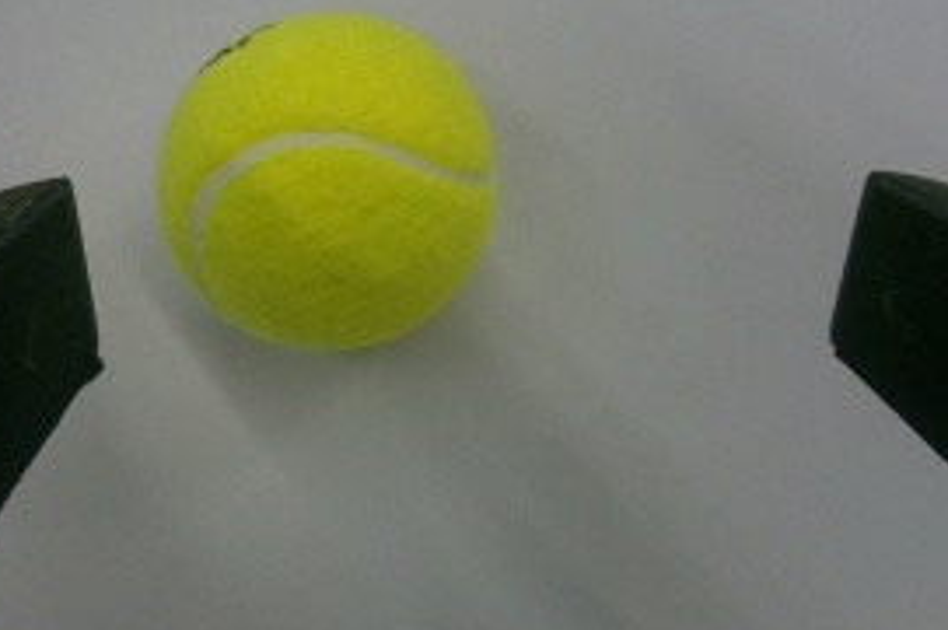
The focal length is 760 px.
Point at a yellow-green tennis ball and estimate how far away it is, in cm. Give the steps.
Pixel: (323, 169)
Opposite edges: (327, 15), (327, 348)
Apparent size = 348 - 15 = 333 px
Actual size: about 6.1 cm
Distance = focal length * actual size / apparent size = 760 * 6.1 / 333 = 13.9 cm
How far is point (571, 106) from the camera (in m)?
0.204
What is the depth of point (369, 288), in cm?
13.5
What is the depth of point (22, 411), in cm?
7.7
